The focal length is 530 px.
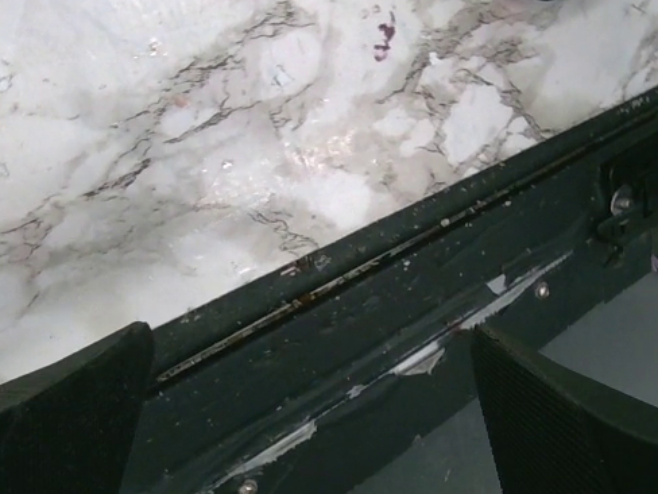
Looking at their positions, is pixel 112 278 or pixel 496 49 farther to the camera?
pixel 496 49

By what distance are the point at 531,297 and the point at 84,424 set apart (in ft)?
1.083

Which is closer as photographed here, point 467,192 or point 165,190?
point 165,190

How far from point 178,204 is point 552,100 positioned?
25.4 centimetres

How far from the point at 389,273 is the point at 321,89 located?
0.110 m

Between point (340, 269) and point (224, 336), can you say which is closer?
point (224, 336)

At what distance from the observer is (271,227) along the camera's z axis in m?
0.264

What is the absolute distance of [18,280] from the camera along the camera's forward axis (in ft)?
0.694

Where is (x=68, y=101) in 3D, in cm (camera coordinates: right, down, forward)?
(-10.2, -5.7, 20.9)

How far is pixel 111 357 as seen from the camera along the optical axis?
0.399 ft

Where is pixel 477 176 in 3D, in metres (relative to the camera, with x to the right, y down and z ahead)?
(0.093, -0.044, 0.329)

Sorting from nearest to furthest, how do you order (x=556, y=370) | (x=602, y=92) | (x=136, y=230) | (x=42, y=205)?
(x=556, y=370) < (x=42, y=205) < (x=136, y=230) < (x=602, y=92)

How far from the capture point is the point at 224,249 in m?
0.254

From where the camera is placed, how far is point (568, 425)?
0.088 metres

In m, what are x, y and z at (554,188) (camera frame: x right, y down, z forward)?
(0.159, -0.041, 0.370)

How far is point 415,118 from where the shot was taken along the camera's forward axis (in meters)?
0.296

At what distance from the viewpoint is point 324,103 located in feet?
0.872

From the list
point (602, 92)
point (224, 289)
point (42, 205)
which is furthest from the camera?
point (602, 92)

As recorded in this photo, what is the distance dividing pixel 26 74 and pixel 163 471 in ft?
0.616

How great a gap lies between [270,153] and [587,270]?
276 millimetres

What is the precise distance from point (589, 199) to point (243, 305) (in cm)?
27.6

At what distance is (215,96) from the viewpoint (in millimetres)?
238

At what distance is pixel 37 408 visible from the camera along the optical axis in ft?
0.299
